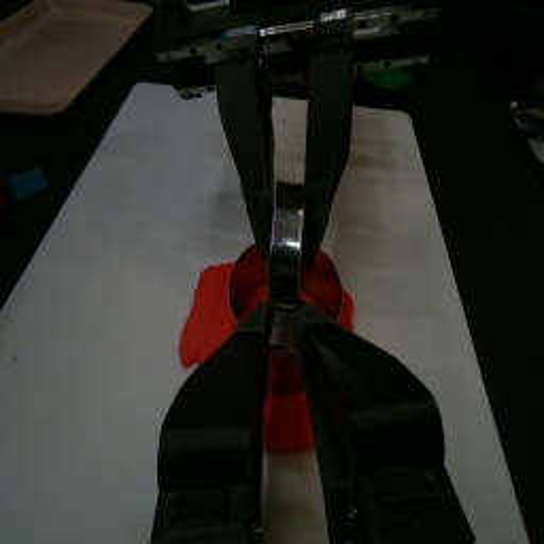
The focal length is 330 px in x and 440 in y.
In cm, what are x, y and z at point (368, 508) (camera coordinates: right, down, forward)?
(1.9, 3.5, 6.6)

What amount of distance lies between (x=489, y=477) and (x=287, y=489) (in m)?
0.081

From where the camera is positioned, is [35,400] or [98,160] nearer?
[35,400]

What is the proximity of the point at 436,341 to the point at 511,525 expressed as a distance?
0.060 metres

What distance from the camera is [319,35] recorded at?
0.463 feet

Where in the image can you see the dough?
[213,319]

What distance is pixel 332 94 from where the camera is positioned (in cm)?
13.9

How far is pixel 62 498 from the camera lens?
4.71 inches

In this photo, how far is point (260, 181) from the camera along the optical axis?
0.468 feet

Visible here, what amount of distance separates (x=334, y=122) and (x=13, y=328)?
0.160 m

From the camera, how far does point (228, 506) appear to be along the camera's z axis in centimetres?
6.8

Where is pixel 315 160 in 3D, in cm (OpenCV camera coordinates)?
(1.7, -3.7, 14.0)

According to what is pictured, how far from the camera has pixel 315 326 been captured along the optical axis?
121 mm

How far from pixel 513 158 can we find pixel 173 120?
241 mm

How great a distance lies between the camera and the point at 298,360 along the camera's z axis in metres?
0.129

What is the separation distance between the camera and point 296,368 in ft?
0.441

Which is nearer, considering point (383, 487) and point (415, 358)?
point (383, 487)

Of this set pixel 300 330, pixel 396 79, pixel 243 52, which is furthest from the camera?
pixel 396 79
